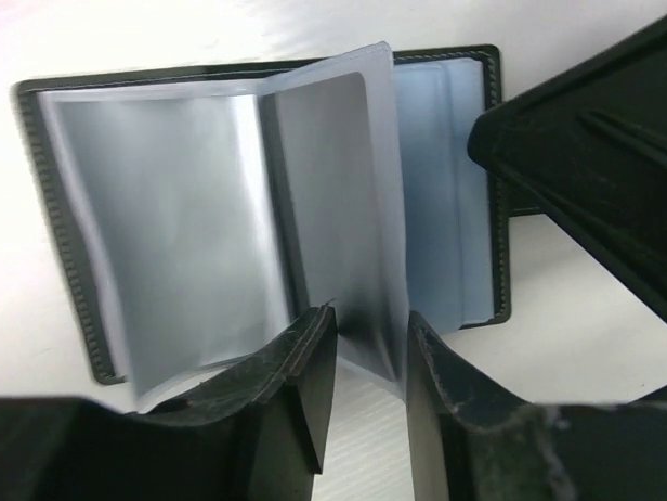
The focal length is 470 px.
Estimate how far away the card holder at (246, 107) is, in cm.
16.6
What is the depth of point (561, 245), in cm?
18.7
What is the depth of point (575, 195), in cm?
11.2
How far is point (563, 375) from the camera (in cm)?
20.3
